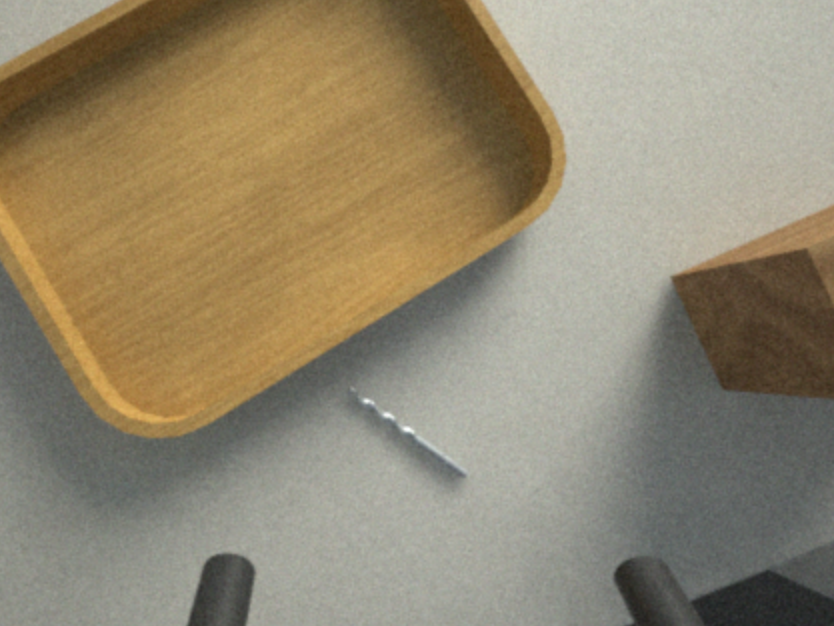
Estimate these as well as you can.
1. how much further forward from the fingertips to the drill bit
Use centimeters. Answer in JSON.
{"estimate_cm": 9.7}
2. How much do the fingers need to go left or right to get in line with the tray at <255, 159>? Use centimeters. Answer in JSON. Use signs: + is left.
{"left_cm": 5.2}
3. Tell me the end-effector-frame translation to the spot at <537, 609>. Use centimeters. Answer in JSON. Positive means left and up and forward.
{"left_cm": -5.4, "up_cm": -9.7, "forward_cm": 7.3}
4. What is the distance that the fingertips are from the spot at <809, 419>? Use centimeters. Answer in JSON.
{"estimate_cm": 20.0}
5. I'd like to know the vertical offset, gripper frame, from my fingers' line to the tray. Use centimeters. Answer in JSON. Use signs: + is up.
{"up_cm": 5.4}
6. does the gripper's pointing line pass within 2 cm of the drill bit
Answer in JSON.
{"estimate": false}
